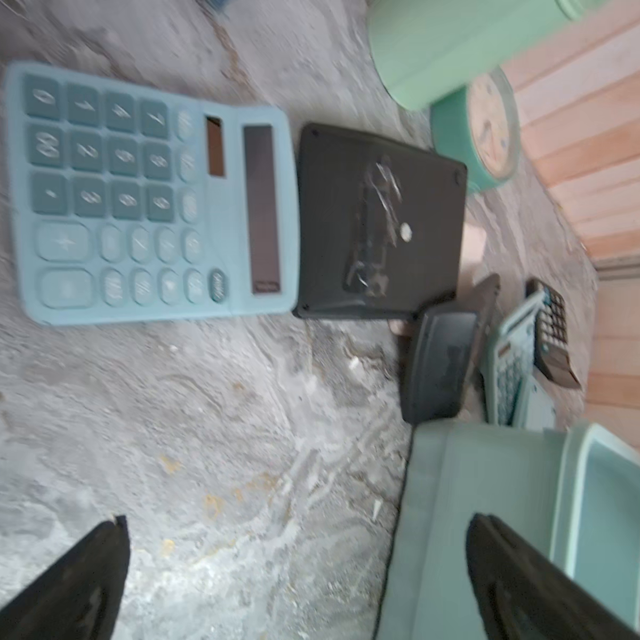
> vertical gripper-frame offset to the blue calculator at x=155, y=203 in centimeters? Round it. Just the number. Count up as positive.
6
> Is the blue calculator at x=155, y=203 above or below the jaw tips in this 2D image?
above
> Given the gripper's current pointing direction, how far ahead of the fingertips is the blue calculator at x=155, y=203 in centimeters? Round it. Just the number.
14
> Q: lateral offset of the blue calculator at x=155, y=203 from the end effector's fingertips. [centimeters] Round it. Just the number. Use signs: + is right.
-8
